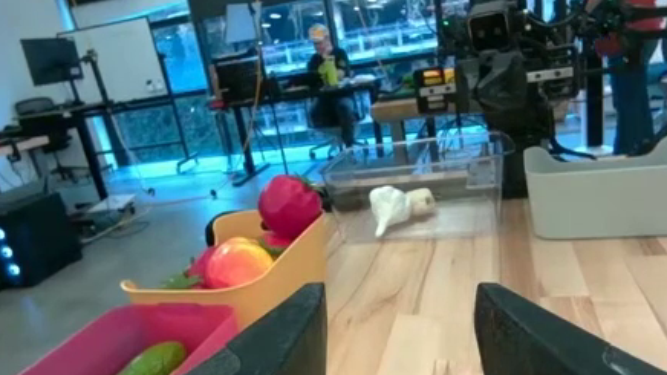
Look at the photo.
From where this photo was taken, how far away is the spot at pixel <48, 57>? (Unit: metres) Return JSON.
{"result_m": 4.05}
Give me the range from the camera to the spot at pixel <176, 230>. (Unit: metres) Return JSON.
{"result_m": 3.95}
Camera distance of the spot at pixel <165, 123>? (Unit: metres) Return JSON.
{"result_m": 4.67}
